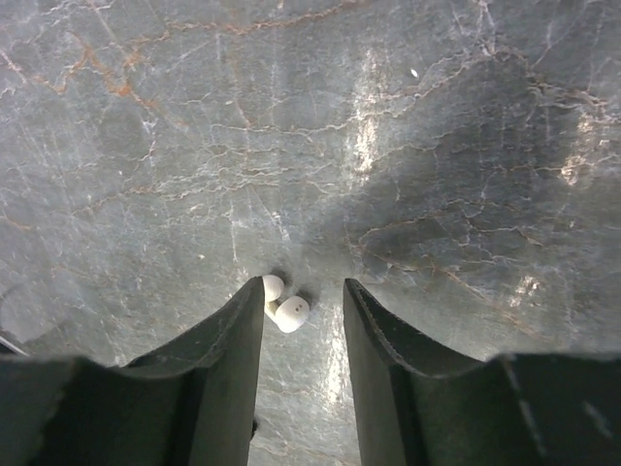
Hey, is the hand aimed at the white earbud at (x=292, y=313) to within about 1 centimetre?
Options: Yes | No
No
